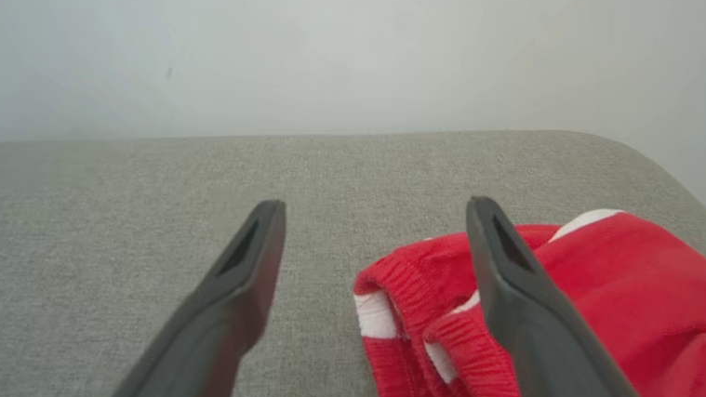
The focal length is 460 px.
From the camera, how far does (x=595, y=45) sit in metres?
0.421

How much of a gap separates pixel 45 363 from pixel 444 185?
21.3cm

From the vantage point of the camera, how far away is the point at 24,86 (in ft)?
1.512

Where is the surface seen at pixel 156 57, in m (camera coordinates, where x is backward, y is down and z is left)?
(-0.442, -0.135, 0.187)

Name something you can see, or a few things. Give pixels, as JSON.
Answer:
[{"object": "garment", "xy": [680, 350]}]

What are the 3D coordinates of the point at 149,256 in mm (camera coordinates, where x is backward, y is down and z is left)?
(-219, 26, 93)

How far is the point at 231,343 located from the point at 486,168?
25.5 cm

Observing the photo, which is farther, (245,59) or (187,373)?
(245,59)

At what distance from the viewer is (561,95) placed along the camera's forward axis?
0.454 meters

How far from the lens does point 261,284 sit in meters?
0.092

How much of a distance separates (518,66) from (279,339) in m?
0.366

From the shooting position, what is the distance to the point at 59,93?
46.6 centimetres

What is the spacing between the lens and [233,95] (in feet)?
1.531

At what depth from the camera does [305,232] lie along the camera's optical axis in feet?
0.777

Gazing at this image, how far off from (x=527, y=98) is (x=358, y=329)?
356 millimetres

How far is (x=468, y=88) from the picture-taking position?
0.454 meters

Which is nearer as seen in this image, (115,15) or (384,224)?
(384,224)

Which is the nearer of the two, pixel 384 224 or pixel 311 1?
pixel 384 224
